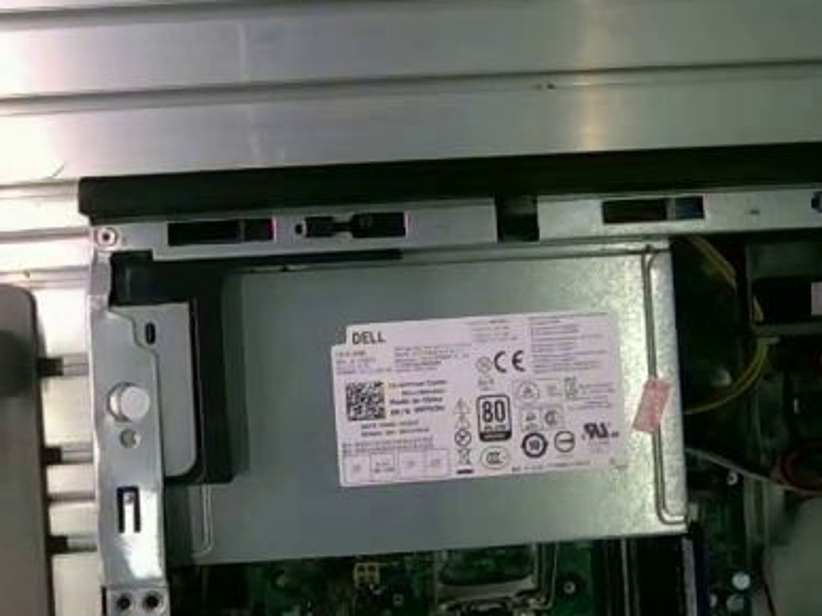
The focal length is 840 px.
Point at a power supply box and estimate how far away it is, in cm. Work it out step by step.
Position in the image: (440, 415)
Opposite edges: (226, 414), (656, 385)
Size in pixels = √((656 − 226)² + (414 − 385)²) = 431 px
Physical size ≈ 11.5 cm
Distance from the camera = focal length × physical size ÷ size in pixels = 840 × 11.5 ÷ 431 = 22.4 cm
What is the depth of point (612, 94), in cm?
39.0
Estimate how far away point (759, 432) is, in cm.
37.2
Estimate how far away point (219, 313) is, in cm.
21.4
